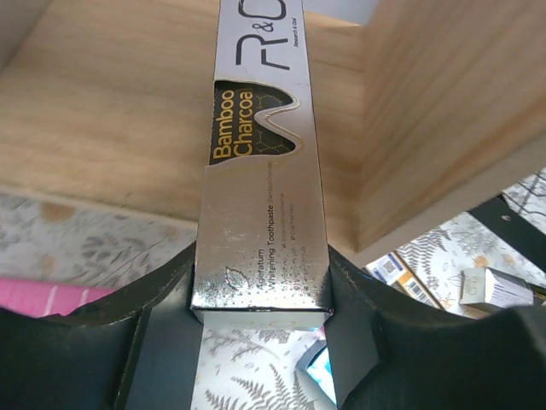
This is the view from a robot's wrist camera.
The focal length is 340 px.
distance from the surface at column 471, row 60 to the surface at column 529, row 261 is roughly 466 mm
Checking the surface at column 61, row 243 against the surface at column 160, row 191, the one with less depth is the surface at column 160, row 191.
The straight-line distance between the surface at column 160, row 191 and the surface at column 429, row 97 is 146 mm.
Going straight from the surface at column 312, row 140 to the surface at column 61, row 243 covers 356 mm.
In this photo, of the surface at column 471, row 60 and the surface at column 529, row 261, the one closer to the camera is the surface at column 471, row 60.
Comparing the surface at column 312, row 140 and the surface at column 351, row 250, the more distant object is the surface at column 351, row 250.
Along the camera's viewing axis, the surface at column 429, row 97 is 146 mm out.
